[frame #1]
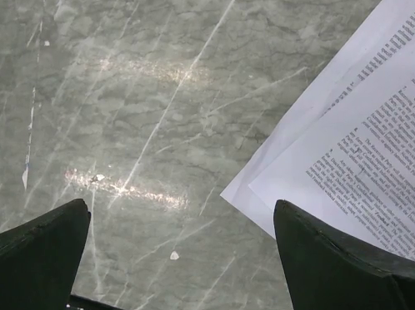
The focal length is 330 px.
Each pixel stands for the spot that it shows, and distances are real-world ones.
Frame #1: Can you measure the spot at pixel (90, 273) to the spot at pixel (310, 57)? around 29.8 cm
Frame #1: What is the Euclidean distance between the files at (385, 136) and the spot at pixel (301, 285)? around 20.6 cm
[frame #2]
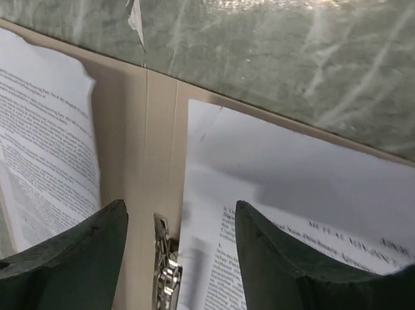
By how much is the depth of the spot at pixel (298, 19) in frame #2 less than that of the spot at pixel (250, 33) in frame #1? 16.2 cm
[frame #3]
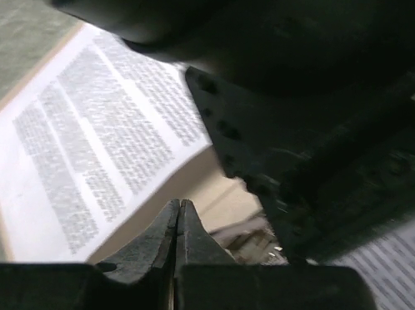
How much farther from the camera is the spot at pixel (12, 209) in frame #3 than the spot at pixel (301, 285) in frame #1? 14.5 cm
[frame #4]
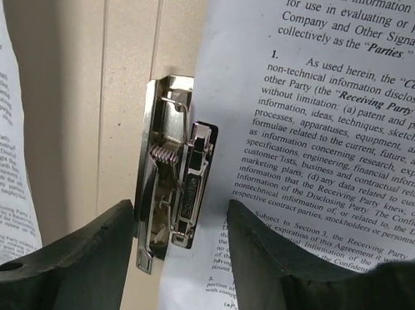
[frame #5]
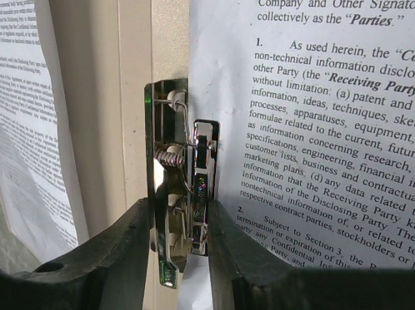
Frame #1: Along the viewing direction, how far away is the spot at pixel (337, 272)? around 8.5 cm
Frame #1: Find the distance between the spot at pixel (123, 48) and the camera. around 30.7 cm
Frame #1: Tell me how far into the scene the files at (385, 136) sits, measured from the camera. around 27.4 cm
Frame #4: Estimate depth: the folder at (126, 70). around 13.0 cm
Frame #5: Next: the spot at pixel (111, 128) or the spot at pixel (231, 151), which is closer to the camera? the spot at pixel (231, 151)
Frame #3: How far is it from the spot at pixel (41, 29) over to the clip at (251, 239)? around 31.4 cm
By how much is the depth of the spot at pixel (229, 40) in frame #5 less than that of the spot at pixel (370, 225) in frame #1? 17.4 cm
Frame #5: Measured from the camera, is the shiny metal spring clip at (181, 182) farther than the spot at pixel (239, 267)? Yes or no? yes
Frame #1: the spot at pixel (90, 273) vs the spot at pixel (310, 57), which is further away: the spot at pixel (90, 273)
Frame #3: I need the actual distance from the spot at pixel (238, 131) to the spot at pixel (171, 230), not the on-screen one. around 3.7 cm
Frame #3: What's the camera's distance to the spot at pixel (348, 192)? around 8.3 cm
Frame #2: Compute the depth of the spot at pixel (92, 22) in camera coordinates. around 18.8 cm
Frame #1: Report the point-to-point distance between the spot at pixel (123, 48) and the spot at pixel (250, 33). around 11.8 cm
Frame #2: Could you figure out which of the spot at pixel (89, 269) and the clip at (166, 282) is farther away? the clip at (166, 282)
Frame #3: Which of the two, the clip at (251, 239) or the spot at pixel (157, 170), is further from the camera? the spot at pixel (157, 170)
